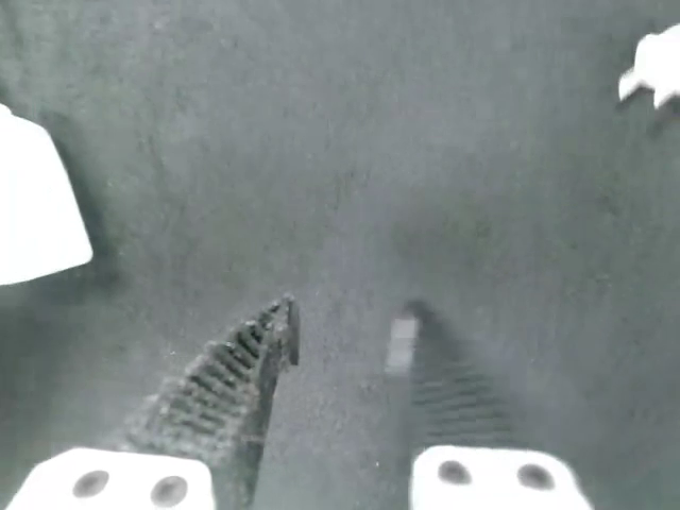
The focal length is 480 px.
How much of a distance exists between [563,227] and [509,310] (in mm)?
35

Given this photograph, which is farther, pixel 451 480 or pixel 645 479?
pixel 645 479

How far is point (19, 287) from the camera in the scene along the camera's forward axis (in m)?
0.173

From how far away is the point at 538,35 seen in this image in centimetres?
16.8

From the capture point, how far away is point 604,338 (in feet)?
0.583

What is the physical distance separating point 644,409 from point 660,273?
51 mm

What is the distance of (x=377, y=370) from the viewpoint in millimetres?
177

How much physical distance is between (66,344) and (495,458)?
15.6cm

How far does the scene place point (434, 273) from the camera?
0.572ft

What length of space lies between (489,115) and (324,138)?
2.30 inches

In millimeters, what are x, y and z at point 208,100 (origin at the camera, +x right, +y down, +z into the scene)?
(-43, -51, 167)

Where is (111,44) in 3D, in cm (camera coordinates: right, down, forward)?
(-7.6, -6.9, 16.5)

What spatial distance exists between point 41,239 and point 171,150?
0.050 meters

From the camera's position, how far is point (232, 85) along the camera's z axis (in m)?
0.167

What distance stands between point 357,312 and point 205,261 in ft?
0.189

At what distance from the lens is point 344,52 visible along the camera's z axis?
6.56 inches

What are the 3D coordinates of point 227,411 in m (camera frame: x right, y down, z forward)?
(-0.019, 0.030, 0.088)

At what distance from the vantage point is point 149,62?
0.166 meters

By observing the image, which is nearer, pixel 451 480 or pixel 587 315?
pixel 451 480

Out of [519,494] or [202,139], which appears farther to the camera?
[202,139]

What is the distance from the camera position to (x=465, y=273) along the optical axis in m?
0.175
